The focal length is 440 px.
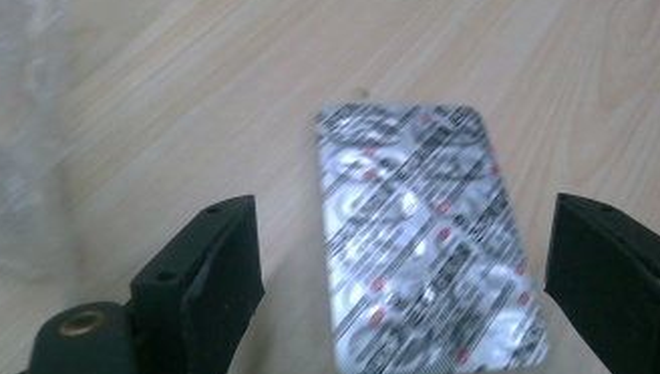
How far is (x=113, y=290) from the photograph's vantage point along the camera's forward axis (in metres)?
0.120

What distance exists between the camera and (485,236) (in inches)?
5.07

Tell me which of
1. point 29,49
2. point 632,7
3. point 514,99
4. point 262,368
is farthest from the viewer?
point 632,7

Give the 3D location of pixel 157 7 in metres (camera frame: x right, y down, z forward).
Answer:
(-0.065, -0.068, 0.171)

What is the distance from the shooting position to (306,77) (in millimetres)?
163

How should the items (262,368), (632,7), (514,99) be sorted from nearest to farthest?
(262,368)
(514,99)
(632,7)

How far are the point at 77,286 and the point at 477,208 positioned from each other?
11.5cm

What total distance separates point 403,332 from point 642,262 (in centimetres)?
6.3

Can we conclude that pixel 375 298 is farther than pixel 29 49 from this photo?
No

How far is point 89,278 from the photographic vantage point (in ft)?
0.396

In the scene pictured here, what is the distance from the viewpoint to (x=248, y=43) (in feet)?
0.549

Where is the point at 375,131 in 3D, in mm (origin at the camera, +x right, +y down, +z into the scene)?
(15, -18, 144)

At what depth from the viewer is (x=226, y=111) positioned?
0.497 feet

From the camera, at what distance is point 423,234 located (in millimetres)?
128

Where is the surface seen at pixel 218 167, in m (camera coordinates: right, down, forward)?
(-0.035, -0.006, 0.141)

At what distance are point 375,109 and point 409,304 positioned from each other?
2.64 inches

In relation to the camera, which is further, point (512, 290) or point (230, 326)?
point (512, 290)

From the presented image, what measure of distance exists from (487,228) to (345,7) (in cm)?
11.1

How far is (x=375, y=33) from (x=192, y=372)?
0.149 m

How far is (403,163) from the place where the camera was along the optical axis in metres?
0.139

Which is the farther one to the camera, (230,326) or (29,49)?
(29,49)

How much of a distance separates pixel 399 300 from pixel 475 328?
0.88 inches

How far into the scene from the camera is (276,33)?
6.76 inches
